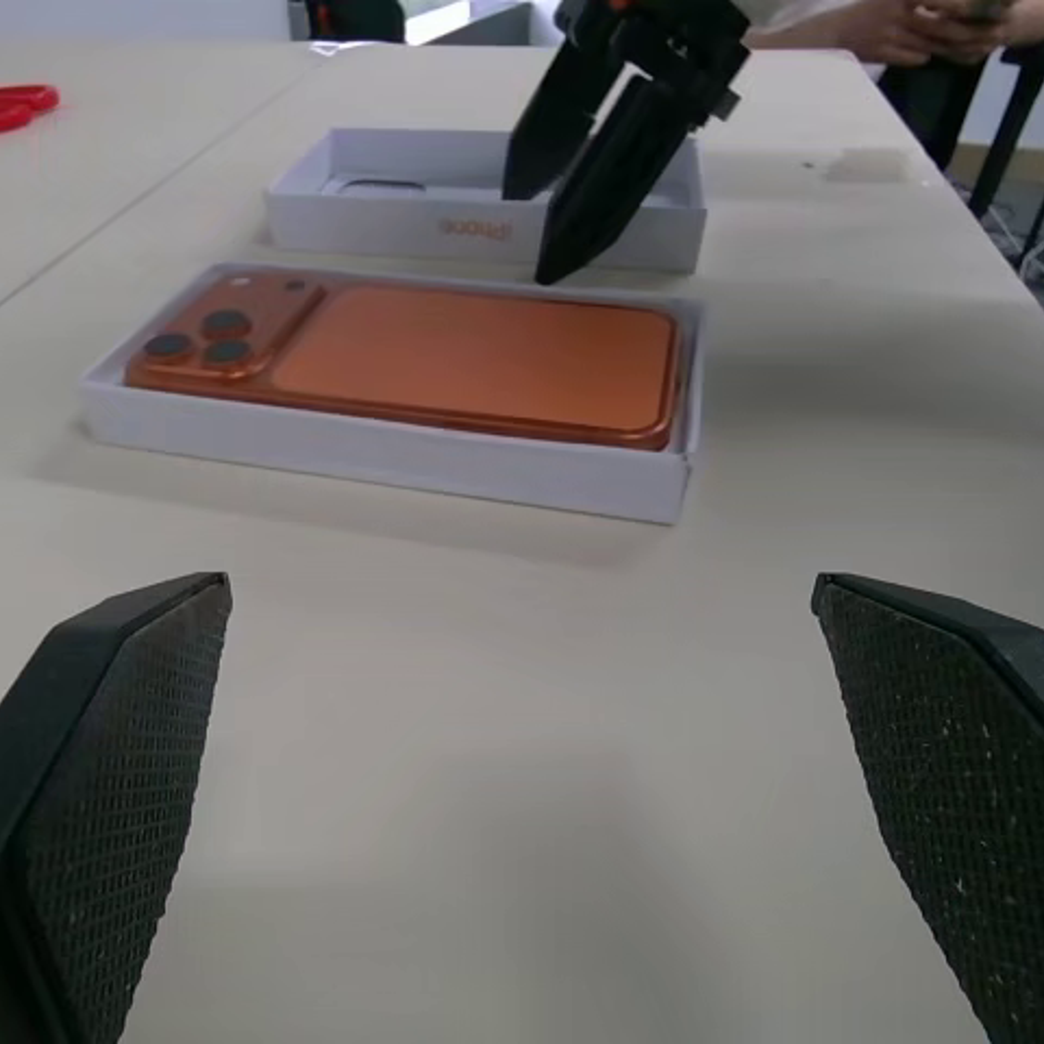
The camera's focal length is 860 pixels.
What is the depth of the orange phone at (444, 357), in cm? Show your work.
Real size ≈ 15.3 cm
Edges: (162, 326), (676, 383)
Size in pixels = √((676 − 162)² + (383 − 326)²) = 517 px
Distance from the camera = focal length × real size ÷ size in pixels = 860 × 15.3 ÷ 517 = 25.5 cm
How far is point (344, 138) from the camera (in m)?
0.398
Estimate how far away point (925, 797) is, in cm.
7.9
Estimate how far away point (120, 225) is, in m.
0.392
